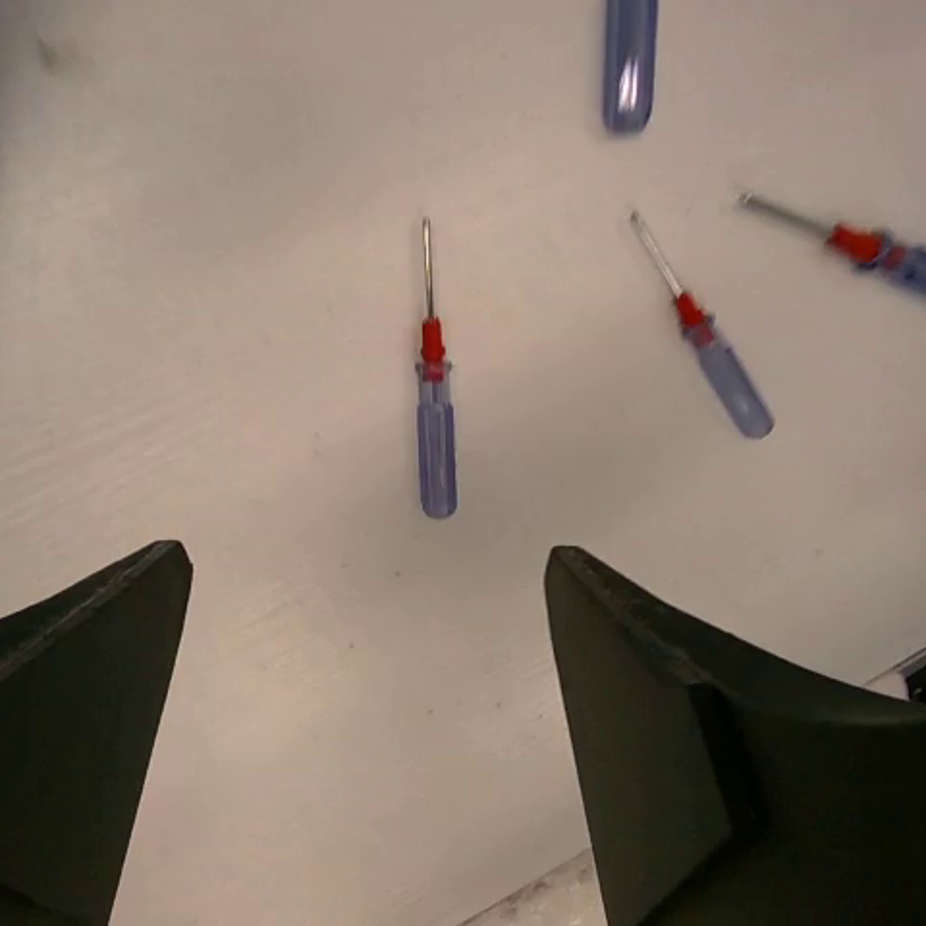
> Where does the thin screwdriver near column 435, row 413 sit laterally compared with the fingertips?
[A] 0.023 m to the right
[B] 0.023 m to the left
[A] 0.023 m to the right
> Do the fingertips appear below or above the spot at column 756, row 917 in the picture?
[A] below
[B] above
[B] above
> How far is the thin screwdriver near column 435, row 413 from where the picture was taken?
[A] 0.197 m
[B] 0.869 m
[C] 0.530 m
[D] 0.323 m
[D] 0.323 m
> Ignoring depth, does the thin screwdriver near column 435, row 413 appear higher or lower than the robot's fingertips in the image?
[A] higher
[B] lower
[A] higher
